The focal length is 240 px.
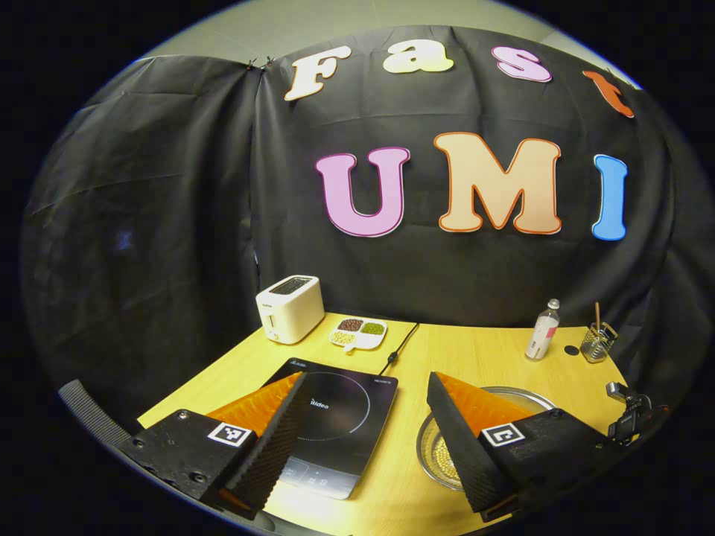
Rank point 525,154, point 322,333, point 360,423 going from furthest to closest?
point 322,333 → point 525,154 → point 360,423

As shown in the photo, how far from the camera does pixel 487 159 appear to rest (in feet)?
1.497

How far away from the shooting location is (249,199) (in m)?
0.818

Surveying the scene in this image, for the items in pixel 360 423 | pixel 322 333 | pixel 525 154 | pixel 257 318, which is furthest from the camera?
pixel 257 318

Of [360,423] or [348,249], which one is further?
[348,249]

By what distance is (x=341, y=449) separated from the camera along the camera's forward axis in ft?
0.809

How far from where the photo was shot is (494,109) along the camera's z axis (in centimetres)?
40.6

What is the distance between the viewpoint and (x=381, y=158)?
0.567m

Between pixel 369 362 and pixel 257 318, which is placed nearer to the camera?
pixel 369 362

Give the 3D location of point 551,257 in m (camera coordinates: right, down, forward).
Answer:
(0.496, -0.036, 0.461)

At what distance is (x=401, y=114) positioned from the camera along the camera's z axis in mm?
509

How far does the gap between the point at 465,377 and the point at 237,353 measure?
571 millimetres

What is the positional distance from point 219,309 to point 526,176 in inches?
40.78

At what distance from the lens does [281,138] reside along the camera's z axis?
687 mm

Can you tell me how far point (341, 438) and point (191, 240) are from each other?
2.407 feet

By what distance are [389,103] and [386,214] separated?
1.235 feet

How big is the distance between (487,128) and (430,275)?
478 millimetres

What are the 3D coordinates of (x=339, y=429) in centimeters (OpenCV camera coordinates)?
(-3.2, 28.1, 28.7)

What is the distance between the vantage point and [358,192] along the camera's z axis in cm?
62.2

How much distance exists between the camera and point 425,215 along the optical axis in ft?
1.852

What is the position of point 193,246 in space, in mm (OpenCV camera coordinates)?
(-532, -84, 635)

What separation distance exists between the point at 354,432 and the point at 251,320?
0.727 metres

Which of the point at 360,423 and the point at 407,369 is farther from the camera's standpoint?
the point at 407,369
